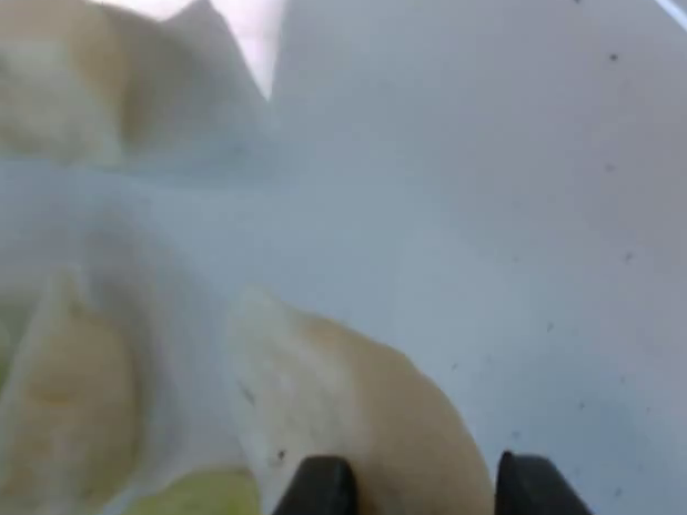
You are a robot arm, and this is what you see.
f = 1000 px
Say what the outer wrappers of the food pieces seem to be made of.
Soft dough
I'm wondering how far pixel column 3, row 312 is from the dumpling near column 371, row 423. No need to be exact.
12 cm
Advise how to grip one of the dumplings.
Gently, without squashing it
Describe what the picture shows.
A blurry close-up shows several pale dumplings on a whitish, dark-speckled surface, with two dark gripper tips at the bottom edge.
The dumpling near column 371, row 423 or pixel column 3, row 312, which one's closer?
the dumpling near column 371, row 423
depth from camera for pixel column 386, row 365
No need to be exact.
12 cm
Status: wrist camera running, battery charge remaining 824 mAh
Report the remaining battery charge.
824 mAh
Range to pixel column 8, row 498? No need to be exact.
20 cm
